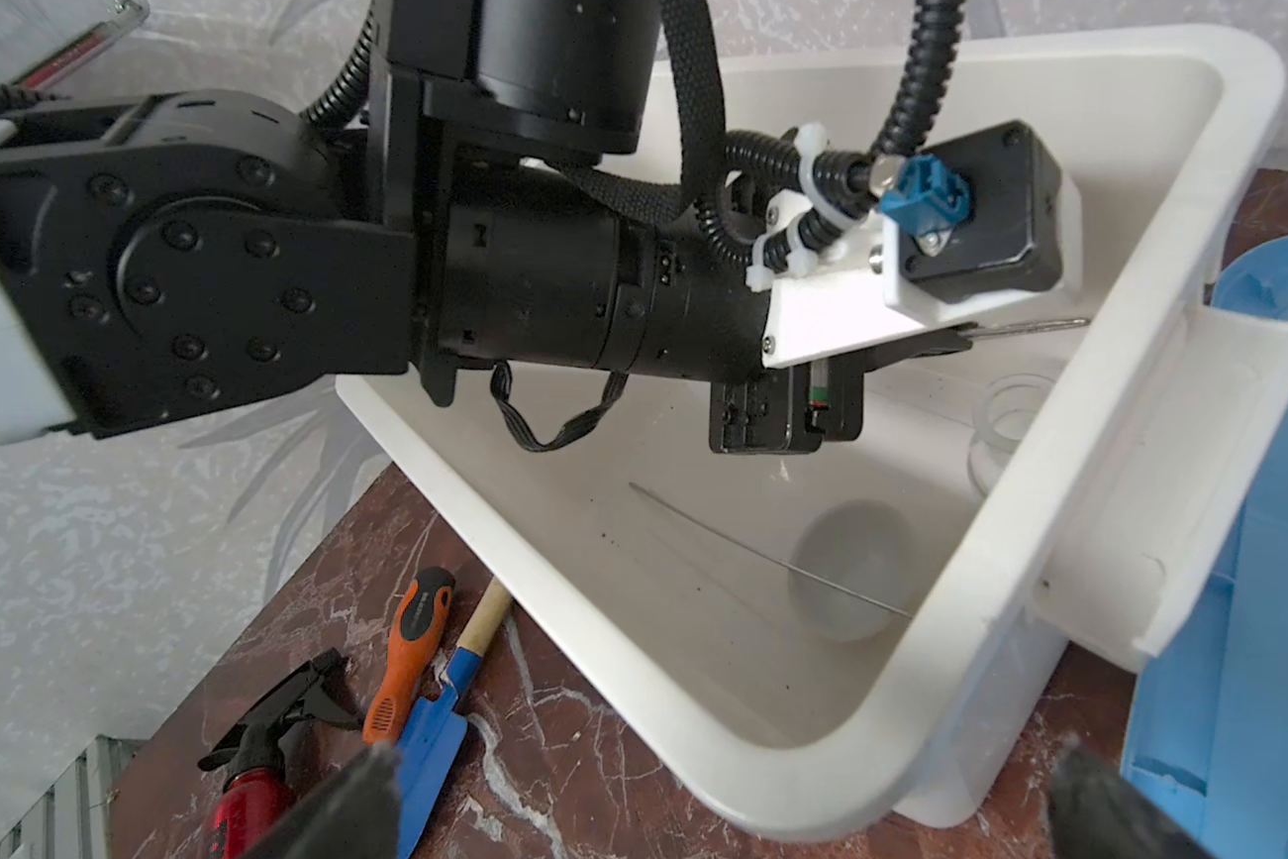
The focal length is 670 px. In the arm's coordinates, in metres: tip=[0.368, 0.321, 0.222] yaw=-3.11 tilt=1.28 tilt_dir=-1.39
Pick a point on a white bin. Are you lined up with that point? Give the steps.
White bin: at (817, 776)
Going straight down, the gripper lands at: (805, 844)
Offset right in the image ~ 0.003 m
Offset up in the image ~ 0.010 m
Image right, in the arm's axes = (cos(yaw), sin(yaw)) = (cos(-3.11), sin(-3.11)) = (-1.000, -0.032)
Image up, in the arm's axes = (-sin(yaw), cos(yaw)) = (0.032, -1.000)
Move = offset right * image right + offset up * image up = 0.003 * (-1.000, -0.032) + 0.010 * (0.032, -1.000) = (-0.003, -0.010) m
Goal = tip + move = (0.368, 0.321) + (-0.003, -0.010) = (0.365, 0.311) m
Length of the move = sqrt((-0.003)**2 + (-0.010)**2) = 0.010 m
Lined up (within 0.02 m)? 0.010 < 0.02, so yes
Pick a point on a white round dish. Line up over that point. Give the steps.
White round dish: at (854, 568)
Going straight down, the gripper lands at: (805, 844)
Offset right in the image ~ -0.016 m, after correcting for the viewing angle (in raw pixels, the point is right of the landing spot)
Offset up in the image ~ 0.133 m
Image right, in the arm's axes = (cos(yaw), sin(yaw)) = (cos(-3.11), sin(-3.11)) = (-1.000, -0.032)
Image up, in the arm's axes = (-sin(yaw), cos(yaw)) = (0.032, -1.000)
Move = offset right * image right + offset up * image up = -0.016 * (-1.000, -0.032) + 0.133 * (0.032, -1.000) = (0.020, -0.132) m
Goal = tip + move = (0.368, 0.321) + (0.020, -0.132) = (0.388, 0.189) m
Length of the move = sqrt(0.020**2 + (-0.132)**2) = 0.134 m
Lined up to begin with (within 0.02 m)? 0.134 >= 0.02, so no
